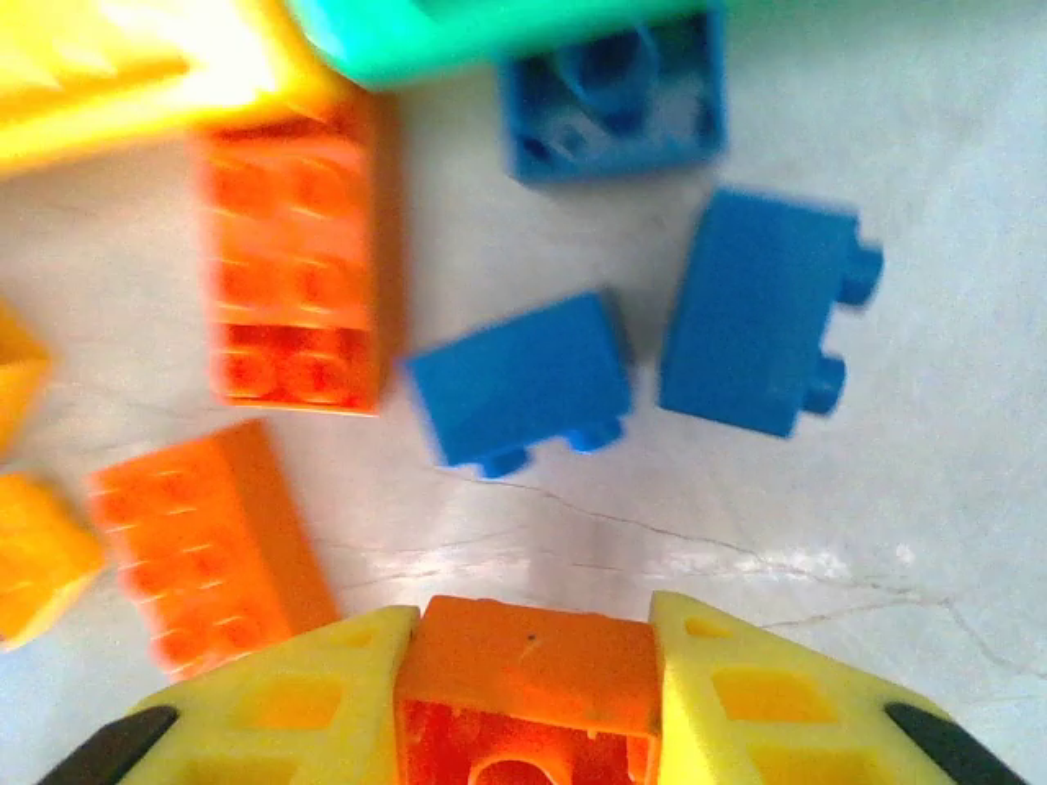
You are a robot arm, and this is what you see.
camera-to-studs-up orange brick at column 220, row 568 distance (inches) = 5
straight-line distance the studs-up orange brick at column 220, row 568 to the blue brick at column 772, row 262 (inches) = 5
